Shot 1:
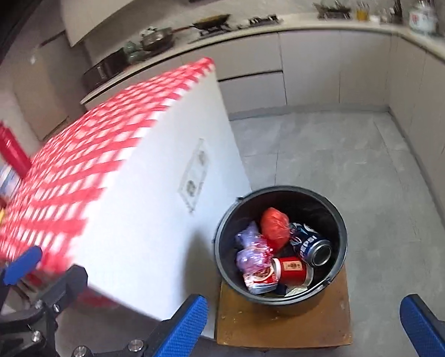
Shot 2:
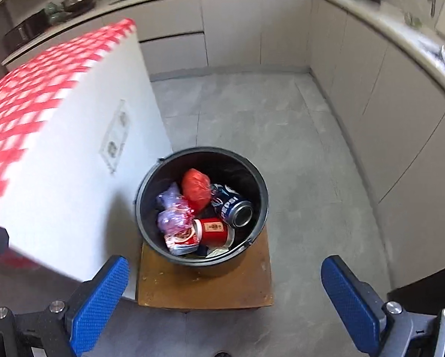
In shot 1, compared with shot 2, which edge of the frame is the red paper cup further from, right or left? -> left
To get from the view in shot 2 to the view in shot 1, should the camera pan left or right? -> left
